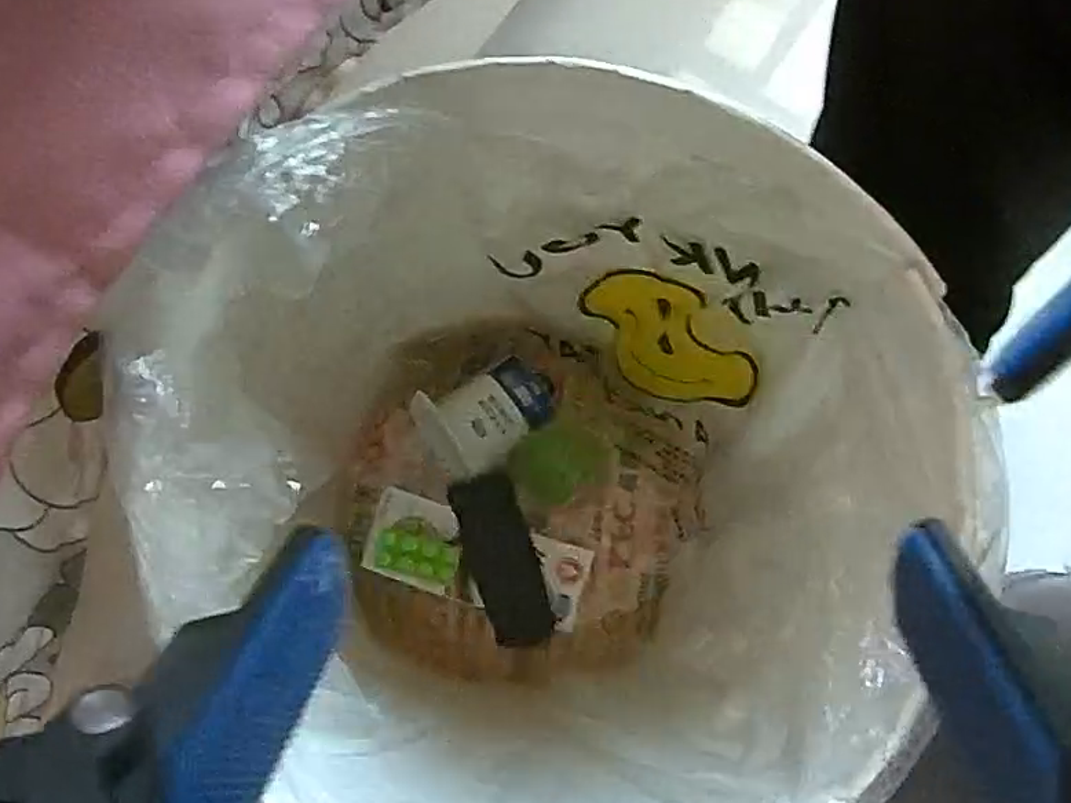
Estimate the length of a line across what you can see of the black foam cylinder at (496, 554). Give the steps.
Physical span ≈ 9.5 cm
Endpoints: (473, 479), (527, 649)
Apparent span = √((527 - 473)² + (649 - 479)²) = 178 px
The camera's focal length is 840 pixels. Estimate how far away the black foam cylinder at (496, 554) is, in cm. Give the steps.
Depth = focal length × physical span / apparent span = 840 × 9.5 / 178 = 44.8 cm
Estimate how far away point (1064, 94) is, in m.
0.240
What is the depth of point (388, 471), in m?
0.427
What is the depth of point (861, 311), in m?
0.268
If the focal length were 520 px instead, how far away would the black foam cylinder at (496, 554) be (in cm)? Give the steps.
Depth = focal length × physical span / apparent span = 520 × 9.5 / 178 = 27.8 cm
